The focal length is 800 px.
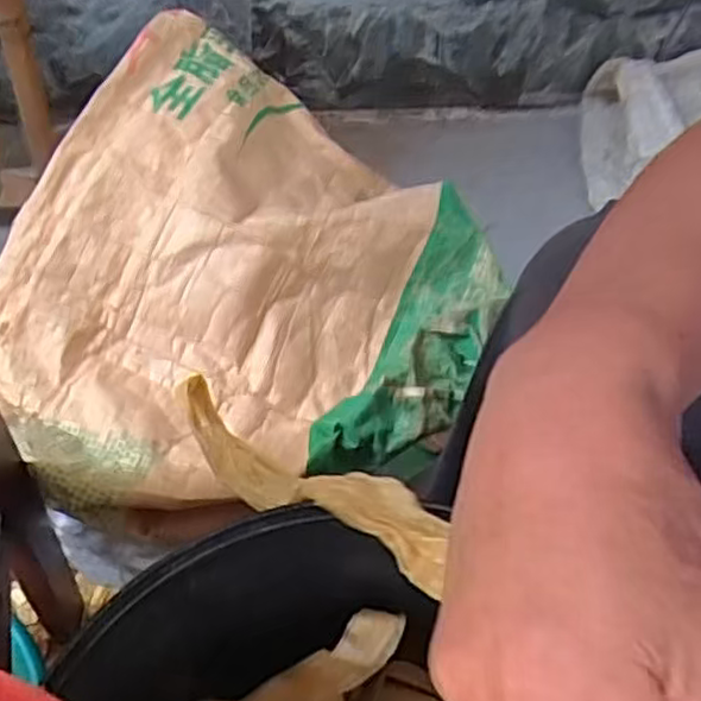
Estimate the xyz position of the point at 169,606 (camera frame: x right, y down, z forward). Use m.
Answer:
(-0.090, 0.126, 0.394)

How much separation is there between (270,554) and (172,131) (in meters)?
0.421

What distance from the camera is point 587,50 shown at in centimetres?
126.1

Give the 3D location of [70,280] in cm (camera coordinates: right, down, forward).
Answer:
(-24.0, -6.0, 66.0)

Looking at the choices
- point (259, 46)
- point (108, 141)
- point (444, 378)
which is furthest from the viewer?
point (259, 46)

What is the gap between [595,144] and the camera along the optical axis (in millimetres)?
1222

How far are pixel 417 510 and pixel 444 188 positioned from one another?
19.03 inches

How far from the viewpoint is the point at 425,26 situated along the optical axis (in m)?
1.172

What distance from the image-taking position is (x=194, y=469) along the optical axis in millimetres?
556

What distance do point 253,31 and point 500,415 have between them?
98.9cm

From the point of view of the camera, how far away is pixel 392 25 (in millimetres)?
1159

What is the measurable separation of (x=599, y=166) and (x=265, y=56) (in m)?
0.498

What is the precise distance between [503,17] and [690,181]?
96.8 cm

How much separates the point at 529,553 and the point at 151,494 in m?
0.379

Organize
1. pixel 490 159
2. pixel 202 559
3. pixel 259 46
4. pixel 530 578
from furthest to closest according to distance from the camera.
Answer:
pixel 490 159 → pixel 259 46 → pixel 202 559 → pixel 530 578

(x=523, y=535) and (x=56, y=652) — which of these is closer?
(x=523, y=535)

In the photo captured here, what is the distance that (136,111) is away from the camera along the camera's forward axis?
69.5 centimetres

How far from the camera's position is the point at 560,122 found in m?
1.337

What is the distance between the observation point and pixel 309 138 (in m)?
0.776

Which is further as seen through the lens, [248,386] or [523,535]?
[248,386]

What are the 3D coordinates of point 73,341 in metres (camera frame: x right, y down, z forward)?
(-0.233, -0.007, 0.647)

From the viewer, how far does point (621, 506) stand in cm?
20.0

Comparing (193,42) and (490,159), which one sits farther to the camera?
(490,159)
